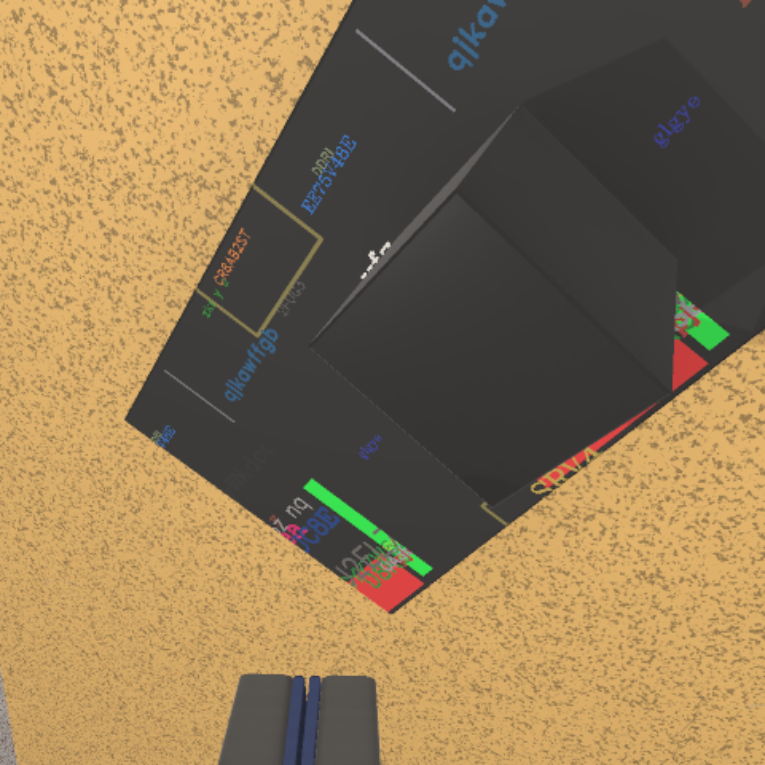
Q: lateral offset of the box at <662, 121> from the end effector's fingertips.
The arm's lateral step to align the jaws with the box at <662, 121> is 5.5 centimeters right.

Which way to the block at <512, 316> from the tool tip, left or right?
Relative to the gripper, the block at <512, 316> is on the right.

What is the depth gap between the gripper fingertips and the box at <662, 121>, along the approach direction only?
The forward offset of the box at <662, 121> from the gripper's fingertips along the gripper's axis is 6.3 centimeters.

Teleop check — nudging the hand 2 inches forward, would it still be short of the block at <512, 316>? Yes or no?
no

